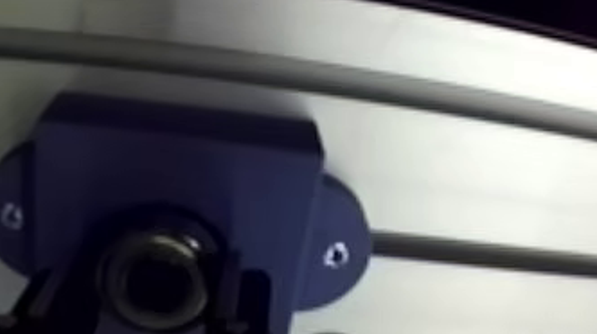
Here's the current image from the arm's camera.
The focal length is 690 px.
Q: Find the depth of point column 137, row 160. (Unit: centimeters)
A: About 17.3cm from the camera.
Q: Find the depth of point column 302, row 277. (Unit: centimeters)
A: About 18.9cm from the camera.
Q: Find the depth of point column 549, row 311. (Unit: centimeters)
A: About 23.3cm from the camera.
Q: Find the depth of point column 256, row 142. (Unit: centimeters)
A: About 17.7cm from the camera.
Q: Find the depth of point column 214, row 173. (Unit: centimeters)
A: About 17.6cm from the camera.
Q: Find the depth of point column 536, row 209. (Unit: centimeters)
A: About 21.5cm from the camera.
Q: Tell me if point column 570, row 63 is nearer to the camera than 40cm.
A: yes
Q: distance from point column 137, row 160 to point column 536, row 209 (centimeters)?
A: 12.7cm or so.
